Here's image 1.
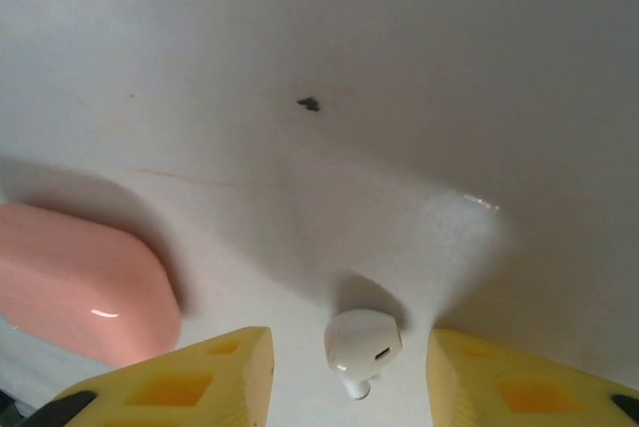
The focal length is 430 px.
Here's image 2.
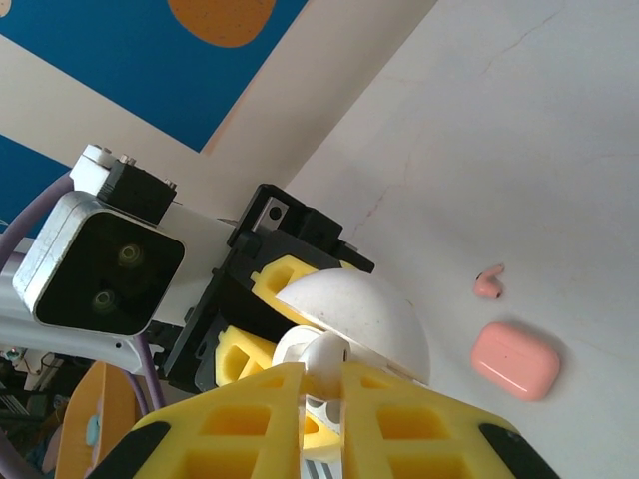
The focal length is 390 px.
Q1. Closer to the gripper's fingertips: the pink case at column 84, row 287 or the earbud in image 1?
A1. The earbud.

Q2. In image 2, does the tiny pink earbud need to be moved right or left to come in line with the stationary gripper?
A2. Left.

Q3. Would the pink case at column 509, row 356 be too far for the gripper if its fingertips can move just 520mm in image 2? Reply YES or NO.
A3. NO.

